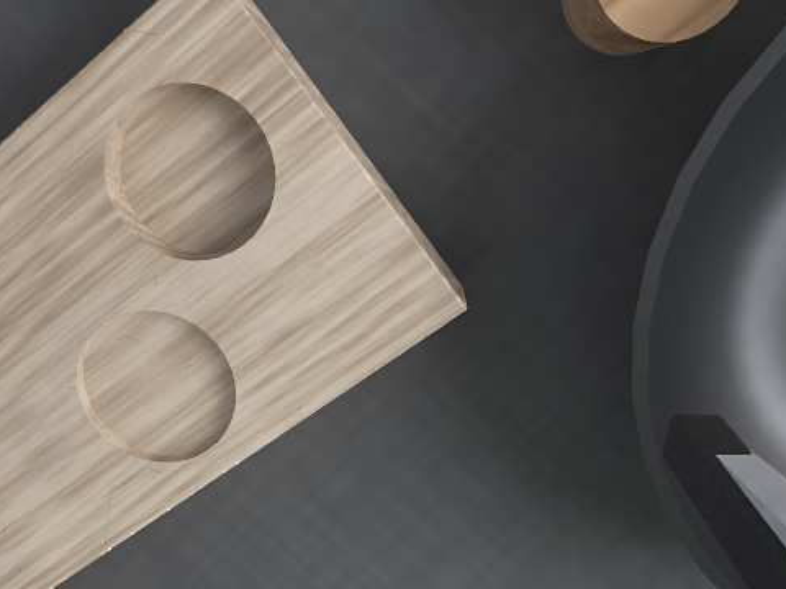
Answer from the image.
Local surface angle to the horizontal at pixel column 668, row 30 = 0°
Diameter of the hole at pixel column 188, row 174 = 3.9cm
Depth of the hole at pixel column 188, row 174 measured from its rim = 0.8cm
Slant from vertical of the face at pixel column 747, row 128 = 39°
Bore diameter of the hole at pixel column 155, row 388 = 4.0cm
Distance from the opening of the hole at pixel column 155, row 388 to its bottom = 0.3cm
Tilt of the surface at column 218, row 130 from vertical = 90°
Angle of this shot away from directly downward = 15°
